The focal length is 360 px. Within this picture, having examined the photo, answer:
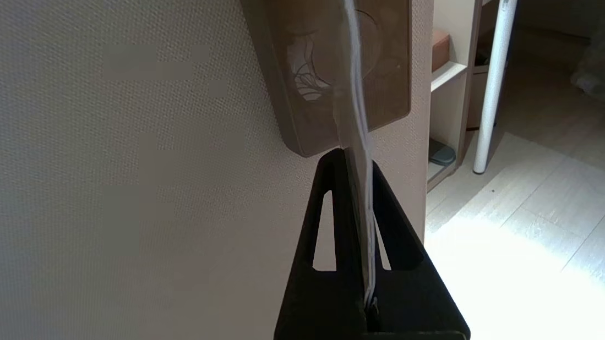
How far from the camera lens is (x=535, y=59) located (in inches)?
67.81

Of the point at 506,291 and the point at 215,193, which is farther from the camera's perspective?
the point at 506,291

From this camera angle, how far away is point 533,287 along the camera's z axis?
966 mm

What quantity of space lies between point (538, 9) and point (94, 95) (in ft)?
7.80

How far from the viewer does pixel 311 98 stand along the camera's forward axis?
0.607 feet

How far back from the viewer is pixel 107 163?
16.9cm

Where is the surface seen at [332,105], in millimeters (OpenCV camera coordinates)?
(16, -33, 190)

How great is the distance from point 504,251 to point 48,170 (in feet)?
3.87

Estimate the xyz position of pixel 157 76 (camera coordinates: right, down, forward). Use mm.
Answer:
(-63, -40, 159)

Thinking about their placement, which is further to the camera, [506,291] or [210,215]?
[506,291]

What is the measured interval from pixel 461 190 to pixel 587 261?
0.41 metres

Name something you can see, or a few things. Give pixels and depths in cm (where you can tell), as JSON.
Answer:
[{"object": "sign", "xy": [355, 84]}, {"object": "backplate", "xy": [388, 56], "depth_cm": 18.8}]

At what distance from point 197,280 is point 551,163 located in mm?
1409

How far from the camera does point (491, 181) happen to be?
4.101ft

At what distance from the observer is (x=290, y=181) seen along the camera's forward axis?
232mm

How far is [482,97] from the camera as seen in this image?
1.35 m

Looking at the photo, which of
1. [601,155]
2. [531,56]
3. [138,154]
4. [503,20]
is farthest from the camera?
[531,56]

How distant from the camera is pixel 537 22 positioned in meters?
1.95
